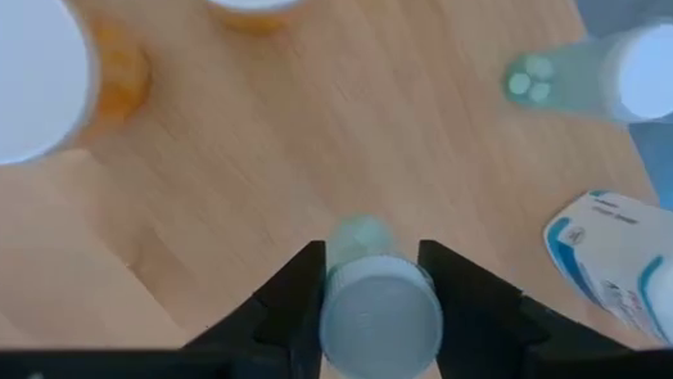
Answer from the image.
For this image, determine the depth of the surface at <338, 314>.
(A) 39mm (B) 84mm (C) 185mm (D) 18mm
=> (B)
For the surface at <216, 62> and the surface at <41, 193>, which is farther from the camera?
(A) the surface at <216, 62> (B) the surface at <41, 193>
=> (B)
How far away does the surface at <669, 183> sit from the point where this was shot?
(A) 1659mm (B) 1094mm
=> (B)
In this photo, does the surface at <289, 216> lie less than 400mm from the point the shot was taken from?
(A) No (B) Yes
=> (B)
